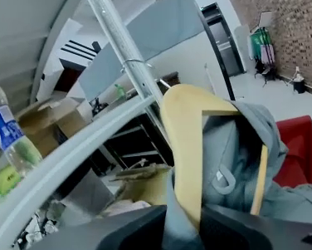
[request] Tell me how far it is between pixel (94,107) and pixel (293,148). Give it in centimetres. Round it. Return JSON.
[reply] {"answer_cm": 180}
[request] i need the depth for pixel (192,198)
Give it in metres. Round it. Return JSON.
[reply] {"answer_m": 0.08}
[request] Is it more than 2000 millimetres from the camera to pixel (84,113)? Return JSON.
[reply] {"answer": true}
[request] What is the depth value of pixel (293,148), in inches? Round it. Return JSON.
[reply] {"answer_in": 10}
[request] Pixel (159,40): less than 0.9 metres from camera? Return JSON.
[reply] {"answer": false}
